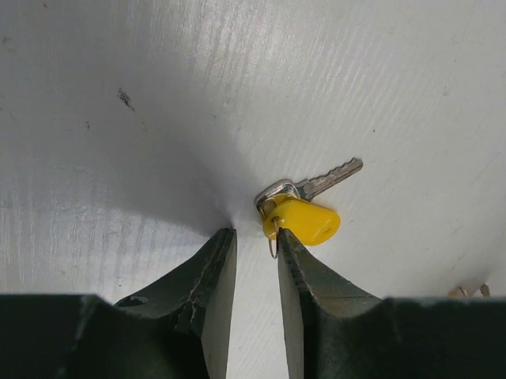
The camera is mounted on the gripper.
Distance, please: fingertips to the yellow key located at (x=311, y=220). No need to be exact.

Roughly 3 cm

